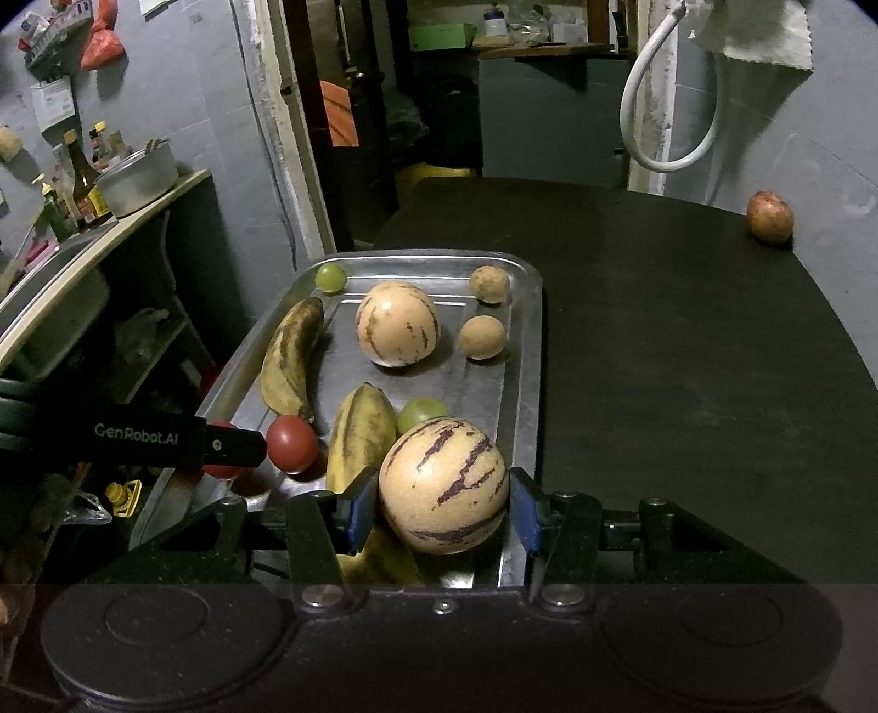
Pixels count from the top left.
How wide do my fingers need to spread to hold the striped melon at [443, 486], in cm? Approximately 4.4 cm.
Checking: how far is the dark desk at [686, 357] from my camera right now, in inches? Roughly 9.8 in from the viewpoint.
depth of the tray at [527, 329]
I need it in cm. It's roughly 25.9 cm from the lens.
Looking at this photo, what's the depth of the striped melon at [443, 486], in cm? I'd estimate 12.4 cm.
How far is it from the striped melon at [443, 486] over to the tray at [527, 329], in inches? It comes to 6.3 in.
